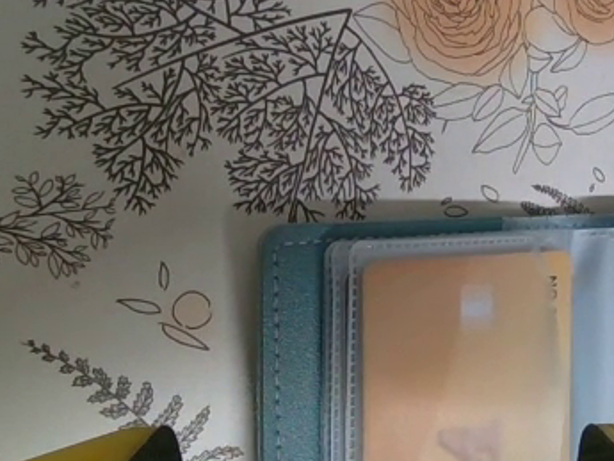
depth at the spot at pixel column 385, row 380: 5.4 in
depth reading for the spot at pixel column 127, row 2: 4.9 in
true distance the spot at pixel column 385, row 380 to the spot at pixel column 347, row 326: 0.5 in
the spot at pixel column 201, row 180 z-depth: 5.2 in
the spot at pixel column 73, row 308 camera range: 4.9 in
